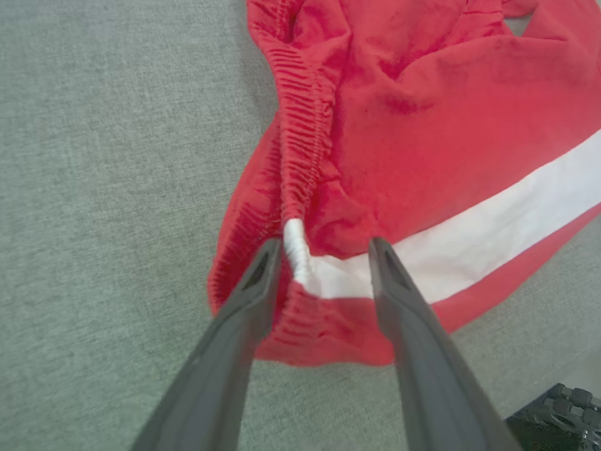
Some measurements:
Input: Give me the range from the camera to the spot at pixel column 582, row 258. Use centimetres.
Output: 17.3
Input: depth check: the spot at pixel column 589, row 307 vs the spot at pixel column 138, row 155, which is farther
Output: spot at pixel column 589, row 307
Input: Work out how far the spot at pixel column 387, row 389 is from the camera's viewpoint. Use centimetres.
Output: 13.2
